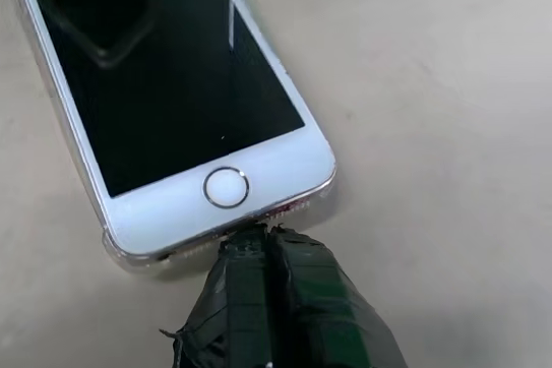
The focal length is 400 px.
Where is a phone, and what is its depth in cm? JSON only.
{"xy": [195, 139], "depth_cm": 9.9}
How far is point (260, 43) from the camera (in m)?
0.113
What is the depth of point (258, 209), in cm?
9.7
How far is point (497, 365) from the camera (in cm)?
9.6
